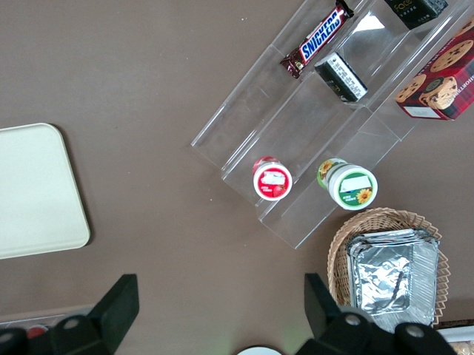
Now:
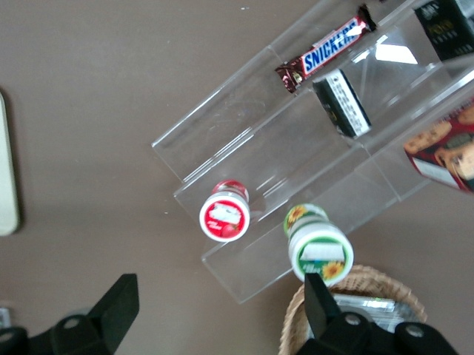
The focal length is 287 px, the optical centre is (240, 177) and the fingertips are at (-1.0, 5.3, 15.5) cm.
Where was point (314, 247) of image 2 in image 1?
[348, 181]
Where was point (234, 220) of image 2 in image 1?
[280, 181]
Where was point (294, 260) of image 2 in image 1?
[335, 195]
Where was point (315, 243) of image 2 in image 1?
[348, 178]
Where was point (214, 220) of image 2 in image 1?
[265, 184]
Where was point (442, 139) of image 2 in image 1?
[421, 86]
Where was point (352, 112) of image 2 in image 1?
[351, 82]
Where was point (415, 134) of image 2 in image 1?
[401, 88]
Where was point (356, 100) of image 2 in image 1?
[352, 73]
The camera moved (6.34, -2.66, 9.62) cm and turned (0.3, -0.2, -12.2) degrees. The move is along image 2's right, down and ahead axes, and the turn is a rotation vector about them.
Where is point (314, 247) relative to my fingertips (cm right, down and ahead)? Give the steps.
In image 1: (348, 181)
Lens distortion: small
With the camera's turn undone = (348, 181) rotated by (-0.3, 0.2, 12.2) degrees = (346, 205)
Disparity in y = 205 − 247 = -42 px
Pixels from centre = 205 − 177 = 28 px
Depth = (focal length × move down − pixels from centre × move ahead) / disparity = (287 × (-2.66) − 28 × 9.62) / (-42) = (-763.42 − 269.36) / (-42) = -1032.78 / (-42) = 24.6 cm
Right of the camera = (x − centre x) × depth / focal length = (314 − 240) × 24.6 / 287 = 6.3 cm
Down from the camera = (y − centre y) × depth / focal length = (247 − 177) × 24.6 / 287 = 6.0 cm
From the fingertips = (right, down, depth) − fingertips = (6.3, 6.0, 24.6) − (-1.0, 5.3, 15.5) = (7.3, 0.7, 9.1) cm
Between the fingers? no
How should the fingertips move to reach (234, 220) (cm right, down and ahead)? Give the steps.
In image 1: (280, 181)
Lens distortion: small
With the camera's turn undone = (280, 181) rotated by (-0.3, 0.2, 12.2) degrees = (279, 191)
Disparity in x = 279 − 234 = 45 px
Pixels from centre = 279 − 240 = 39 px
Depth = (focal length × move right − pixels from centre × move ahead) / disparity = (287 × 6.34 − 39 × 9.62) / 45 = (1819.58 − 375.18) / 45 = 1444.4 / 45 = 32.1 cm
Right of the camera = (x − centre x) × depth / focal length = (234 − 240) × 32.1 / 287 = -0.7 cm
Down from the camera = (y − centre y) × depth / focal length = (220 − 177) × 32.1 / 287 = 4.8 cm
From the fingertips = (right, down, depth) − fingertips = (-0.7, 4.8, 32.1) − (-1.0, 5.3, 15.5) = (0.3, -0.5, 16.6) cm
Between the fingers? no
